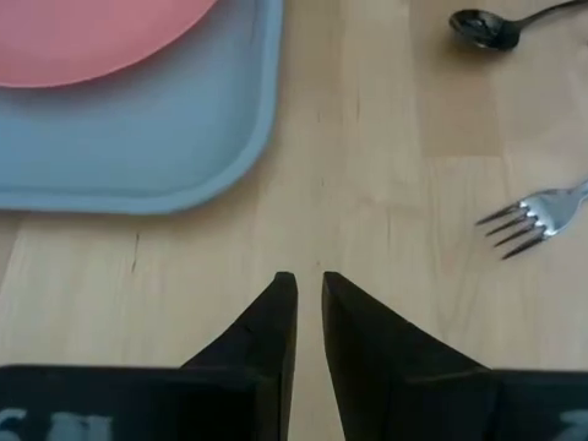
I want to point straight at the spoon at (486,28). In my camera view, up or down?
A. up B. down
A. up
What's the forward offset of the tray at (120,161) from the fingertips along the tool axis?
A. 0.15 m B. 0.07 m
A. 0.15 m
I need the approach-axis distance from the fingertips to the fork at (548,212).
A. 0.05 m B. 0.23 m C. 0.11 m D. 0.02 m
C. 0.11 m
Where does the spoon at (486,28) sit, left or right, with respect to the gripper?
A. right B. left
A. right
how much do i slide the jaws over and up or down so they're lined up on the tray at (120,161)
A. right: 0.10 m; up: 0.01 m B. left: 0.10 m; up: 0.01 m
B. left: 0.10 m; up: 0.01 m
Sideways distance, fingertips to the fork at (548,212)?
A. right: 0.14 m B. left: 0.14 m
A. right: 0.14 m
